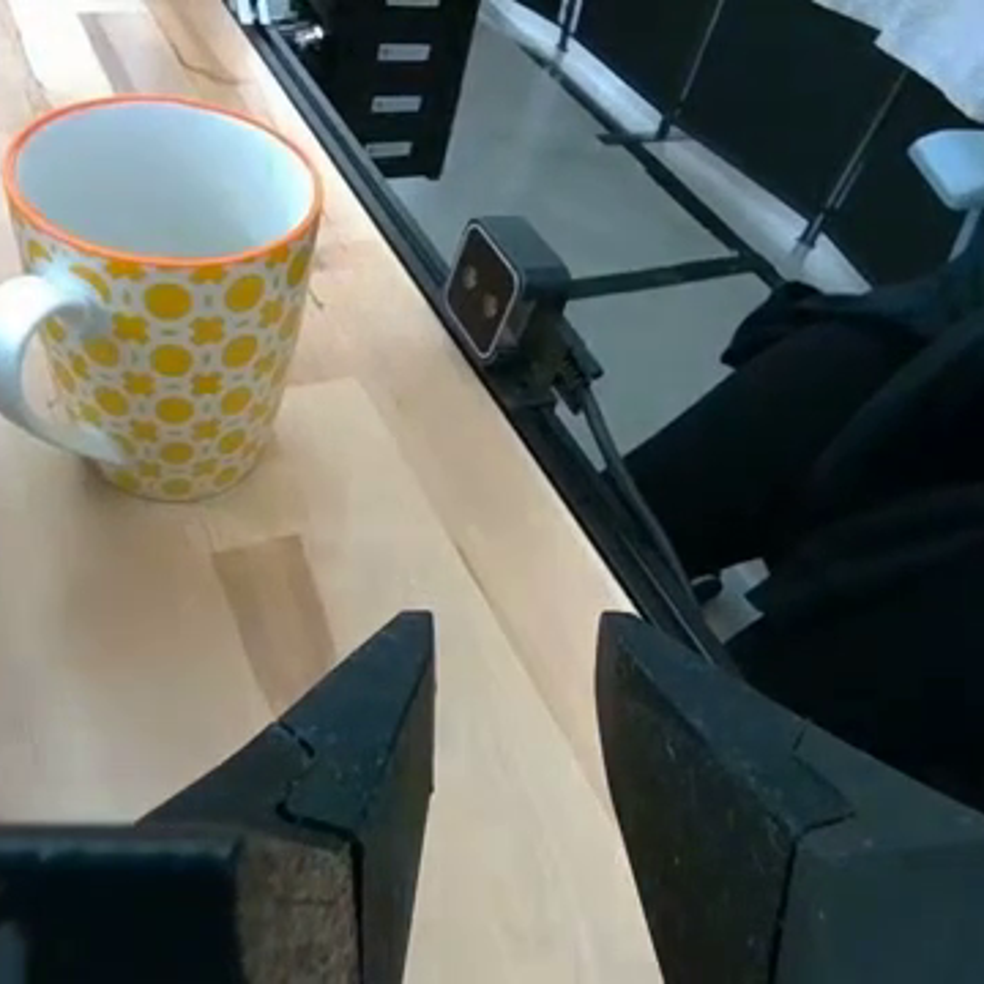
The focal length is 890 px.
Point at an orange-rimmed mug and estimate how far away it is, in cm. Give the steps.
Location: (162, 192)
Edges: (104, 471), (183, 99)
Span in pixels = sqrt((183 - 104)^2 + (471 - 99)^2) = 380 px
Physical span ≈ 11.7 cm
Depth = focal length * physical span / span in pixels = 890 * 11.7 / 380 = 27.4 cm
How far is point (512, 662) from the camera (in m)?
0.288
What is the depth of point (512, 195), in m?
2.175
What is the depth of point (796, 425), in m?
0.762
